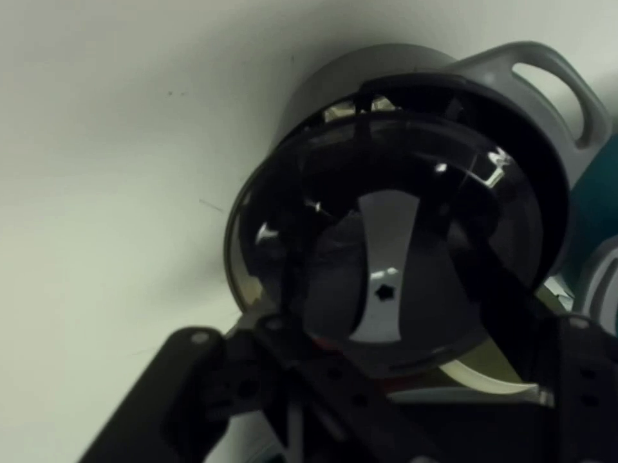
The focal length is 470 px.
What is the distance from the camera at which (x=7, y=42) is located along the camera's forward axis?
0.695ft

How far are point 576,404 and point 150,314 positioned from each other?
24.3cm

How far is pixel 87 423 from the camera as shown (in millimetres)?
318

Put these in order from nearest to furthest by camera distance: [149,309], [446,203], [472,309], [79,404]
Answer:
[446,203], [472,309], [149,309], [79,404]

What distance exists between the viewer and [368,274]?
158 mm

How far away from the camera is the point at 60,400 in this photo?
0.308 m

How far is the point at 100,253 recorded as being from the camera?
26.1cm

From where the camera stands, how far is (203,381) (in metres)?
0.104

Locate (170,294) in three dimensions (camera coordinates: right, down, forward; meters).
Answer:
(-0.081, 0.037, 0.275)

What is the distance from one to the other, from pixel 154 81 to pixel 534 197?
0.172 meters

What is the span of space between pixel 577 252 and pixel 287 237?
0.145 meters

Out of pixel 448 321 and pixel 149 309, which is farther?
pixel 149 309

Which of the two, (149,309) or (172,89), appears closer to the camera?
(172,89)

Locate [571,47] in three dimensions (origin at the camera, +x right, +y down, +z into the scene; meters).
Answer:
(0.125, -0.088, 0.227)

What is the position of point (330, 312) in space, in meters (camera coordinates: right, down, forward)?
(0.008, 0.029, 0.171)

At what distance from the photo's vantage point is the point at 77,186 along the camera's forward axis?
0.799ft

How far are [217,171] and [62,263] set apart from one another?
105 mm

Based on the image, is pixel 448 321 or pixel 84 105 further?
pixel 84 105

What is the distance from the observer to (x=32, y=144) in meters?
0.232

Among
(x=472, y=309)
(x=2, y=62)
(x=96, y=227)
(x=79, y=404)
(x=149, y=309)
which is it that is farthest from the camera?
(x=79, y=404)

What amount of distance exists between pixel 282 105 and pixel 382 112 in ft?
0.329

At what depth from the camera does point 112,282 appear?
0.270m

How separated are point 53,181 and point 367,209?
17.6 centimetres
